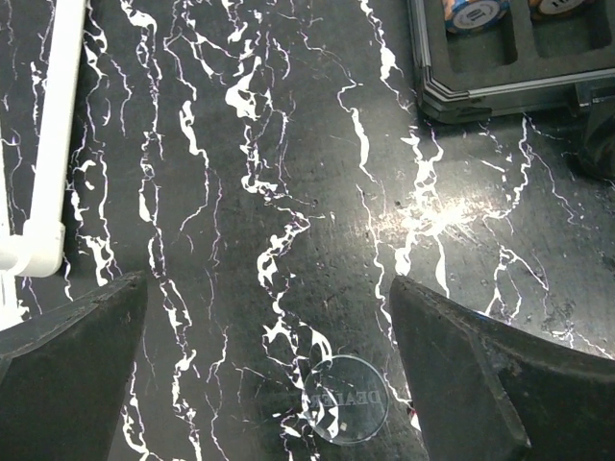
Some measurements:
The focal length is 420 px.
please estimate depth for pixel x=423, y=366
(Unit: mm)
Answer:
120 mm
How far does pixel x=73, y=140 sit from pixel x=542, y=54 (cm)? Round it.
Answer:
40 cm
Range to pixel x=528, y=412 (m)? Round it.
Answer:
0.07 m
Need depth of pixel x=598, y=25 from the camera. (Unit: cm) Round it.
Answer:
28 cm
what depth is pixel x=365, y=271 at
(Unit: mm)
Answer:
324 mm
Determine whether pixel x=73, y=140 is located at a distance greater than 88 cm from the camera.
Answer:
no
